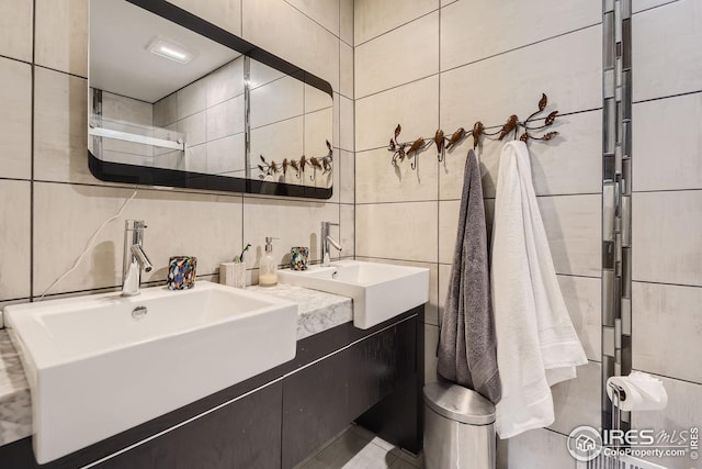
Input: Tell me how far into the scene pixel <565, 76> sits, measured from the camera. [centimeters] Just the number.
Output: 112.2
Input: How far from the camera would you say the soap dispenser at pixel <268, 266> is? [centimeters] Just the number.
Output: 121.6
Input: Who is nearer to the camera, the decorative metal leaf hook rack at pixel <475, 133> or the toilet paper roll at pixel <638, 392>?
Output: toilet paper roll
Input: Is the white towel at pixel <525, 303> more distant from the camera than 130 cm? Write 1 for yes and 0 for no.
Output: 0
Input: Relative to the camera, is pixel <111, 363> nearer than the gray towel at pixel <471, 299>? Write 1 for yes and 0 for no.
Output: 1
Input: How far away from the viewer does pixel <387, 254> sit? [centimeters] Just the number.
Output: 153.0
